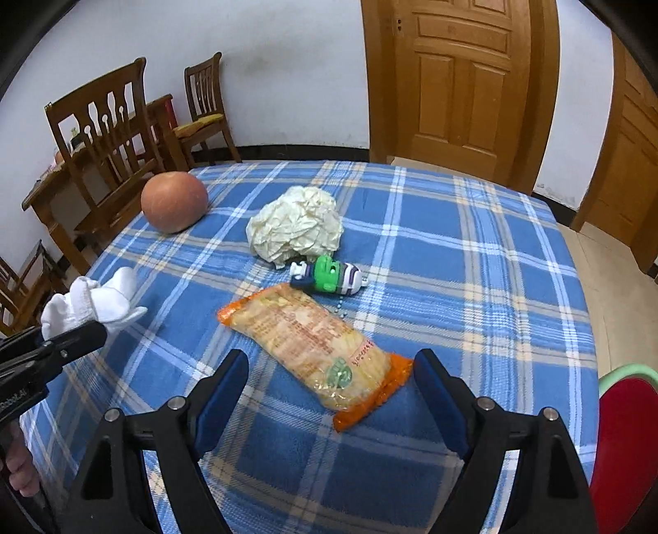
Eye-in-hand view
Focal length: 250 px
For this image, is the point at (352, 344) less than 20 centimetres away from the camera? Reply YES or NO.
YES

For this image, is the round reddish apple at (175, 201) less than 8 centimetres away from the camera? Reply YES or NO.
NO

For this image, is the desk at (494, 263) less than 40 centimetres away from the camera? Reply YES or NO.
YES

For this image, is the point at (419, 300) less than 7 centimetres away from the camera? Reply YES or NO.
NO

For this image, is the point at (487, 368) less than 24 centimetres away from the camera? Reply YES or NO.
YES

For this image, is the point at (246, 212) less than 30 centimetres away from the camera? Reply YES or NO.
YES

